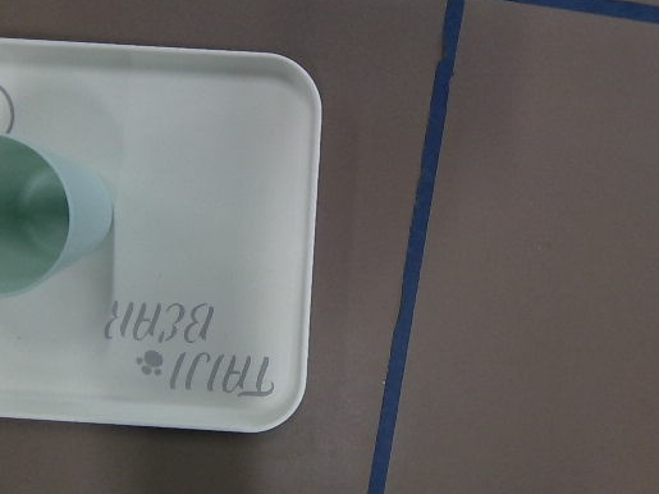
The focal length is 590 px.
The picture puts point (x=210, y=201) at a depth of 353mm.
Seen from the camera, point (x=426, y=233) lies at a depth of 358mm.
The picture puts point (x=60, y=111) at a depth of 347mm.
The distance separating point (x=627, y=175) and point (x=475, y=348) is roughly 138mm.
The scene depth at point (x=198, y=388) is 363mm.
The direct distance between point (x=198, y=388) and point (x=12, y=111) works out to 200mm.
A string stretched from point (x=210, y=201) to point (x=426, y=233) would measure 132mm.
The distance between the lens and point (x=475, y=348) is 365mm.
